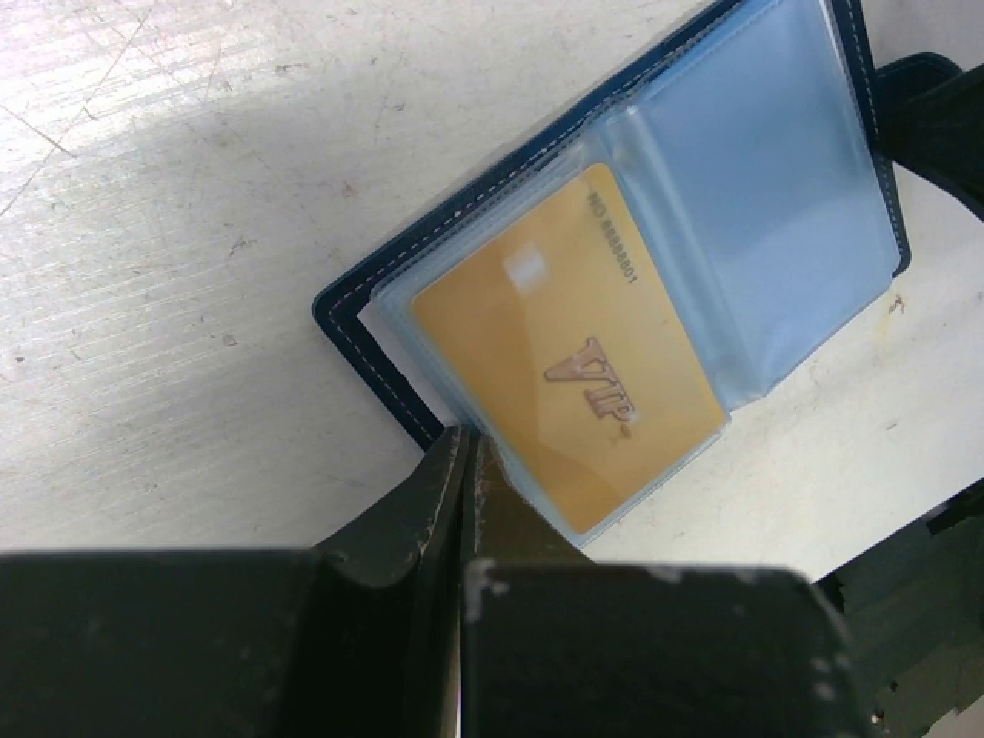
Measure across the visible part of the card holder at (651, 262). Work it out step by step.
Physical size ≈ 15.1 cm
Opposite edges: (421, 442), (873, 97)
Apparent size = √((873 - 421)² + (442 - 97)²) = 569 px
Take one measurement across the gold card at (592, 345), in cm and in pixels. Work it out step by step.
Physical size ≈ 5.4 cm
Opposite edges: (490, 420), (666, 292)
Apparent size = √((666 - 490)² + (420 - 292)²) = 218 px
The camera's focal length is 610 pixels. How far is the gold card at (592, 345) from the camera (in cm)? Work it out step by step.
Depth = focal length × physical size / apparent size = 610 × 5.4 / 218 = 15.1 cm
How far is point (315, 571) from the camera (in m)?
0.036
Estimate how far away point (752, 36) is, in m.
0.142
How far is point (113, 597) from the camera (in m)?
0.032
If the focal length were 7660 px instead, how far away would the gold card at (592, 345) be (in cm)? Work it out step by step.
Depth = focal length × physical size / apparent size = 7660 × 5.4 / 218 = 189.7 cm
